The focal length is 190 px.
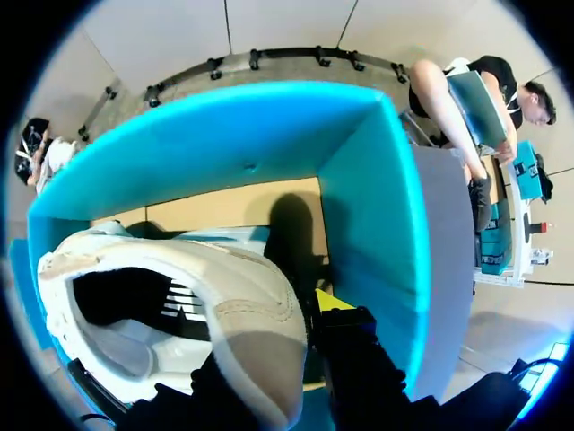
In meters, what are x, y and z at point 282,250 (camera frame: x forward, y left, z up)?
(0.197, 0.018, -0.032)

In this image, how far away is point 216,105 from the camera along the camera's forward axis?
64mm

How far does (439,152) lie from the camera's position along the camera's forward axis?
25.5 centimetres

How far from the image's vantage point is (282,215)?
199 millimetres

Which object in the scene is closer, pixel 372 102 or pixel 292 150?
pixel 372 102

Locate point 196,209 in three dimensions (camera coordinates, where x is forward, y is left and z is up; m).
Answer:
(0.185, 0.111, 0.012)

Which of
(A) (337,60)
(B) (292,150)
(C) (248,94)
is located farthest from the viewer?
(A) (337,60)

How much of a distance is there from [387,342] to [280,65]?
1584mm

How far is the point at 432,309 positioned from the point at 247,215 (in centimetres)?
31.6

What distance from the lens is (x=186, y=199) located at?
184 millimetres

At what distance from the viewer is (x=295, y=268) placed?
19.8 centimetres

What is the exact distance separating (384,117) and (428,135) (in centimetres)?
162.1

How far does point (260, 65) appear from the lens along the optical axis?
3.388 ft

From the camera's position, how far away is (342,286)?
6.94 inches

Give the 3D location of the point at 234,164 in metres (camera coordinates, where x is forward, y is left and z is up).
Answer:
(0.133, 0.049, 0.042)

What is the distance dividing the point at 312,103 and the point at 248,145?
1.94 inches

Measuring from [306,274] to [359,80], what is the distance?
5.211 feet

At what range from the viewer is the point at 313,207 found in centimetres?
20.4

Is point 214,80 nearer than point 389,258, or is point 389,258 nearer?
point 389,258

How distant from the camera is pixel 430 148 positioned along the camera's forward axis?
251 mm

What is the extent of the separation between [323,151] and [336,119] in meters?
0.044

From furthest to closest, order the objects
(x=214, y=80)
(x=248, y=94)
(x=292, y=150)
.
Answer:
(x=214, y=80), (x=292, y=150), (x=248, y=94)
